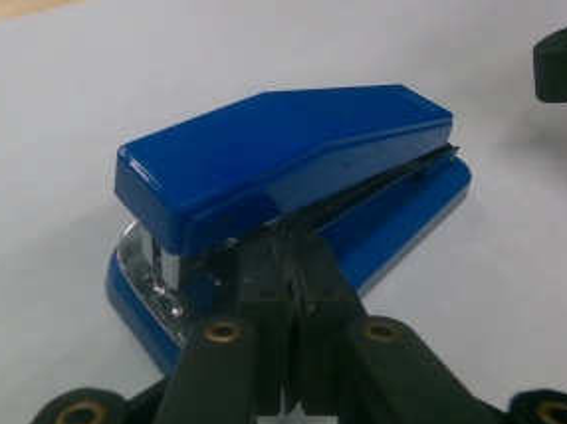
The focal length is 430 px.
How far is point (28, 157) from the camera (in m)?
0.162
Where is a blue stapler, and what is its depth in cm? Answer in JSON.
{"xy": [324, 161], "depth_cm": 8.6}
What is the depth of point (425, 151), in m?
0.129
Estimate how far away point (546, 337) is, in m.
0.131
